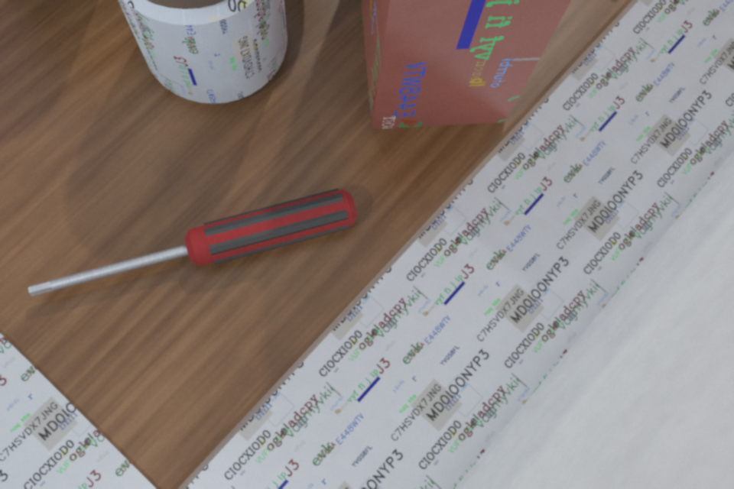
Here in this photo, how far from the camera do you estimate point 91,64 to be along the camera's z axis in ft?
1.267

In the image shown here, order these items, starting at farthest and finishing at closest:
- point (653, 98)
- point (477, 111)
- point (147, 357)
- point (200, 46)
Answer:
point (653, 98)
point (477, 111)
point (147, 357)
point (200, 46)

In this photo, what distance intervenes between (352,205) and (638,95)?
3.649 ft

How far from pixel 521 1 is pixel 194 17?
128mm

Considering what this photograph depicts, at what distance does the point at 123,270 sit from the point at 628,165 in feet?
3.629

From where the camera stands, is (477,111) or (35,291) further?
(477,111)

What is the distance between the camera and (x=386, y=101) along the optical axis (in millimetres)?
354

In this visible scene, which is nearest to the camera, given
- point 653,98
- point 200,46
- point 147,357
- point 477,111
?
point 200,46

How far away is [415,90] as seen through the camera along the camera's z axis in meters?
0.346

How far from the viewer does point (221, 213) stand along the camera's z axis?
36.9 centimetres

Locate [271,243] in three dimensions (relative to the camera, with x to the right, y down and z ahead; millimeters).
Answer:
(-44, -1, 354)

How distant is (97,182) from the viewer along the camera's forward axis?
37.0 cm

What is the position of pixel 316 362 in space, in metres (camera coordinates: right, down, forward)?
(-0.077, 0.183, 1.182)

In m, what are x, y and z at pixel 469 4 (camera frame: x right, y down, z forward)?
(0.038, -0.088, 0.281)

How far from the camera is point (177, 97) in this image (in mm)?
384

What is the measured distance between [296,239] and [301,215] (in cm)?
1.2

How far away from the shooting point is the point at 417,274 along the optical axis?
122.6 cm

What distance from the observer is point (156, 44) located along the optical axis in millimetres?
331

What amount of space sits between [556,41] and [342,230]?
0.510ft

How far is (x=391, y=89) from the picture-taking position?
0.343 meters

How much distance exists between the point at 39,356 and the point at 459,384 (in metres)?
0.902

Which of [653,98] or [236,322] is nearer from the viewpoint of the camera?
[236,322]
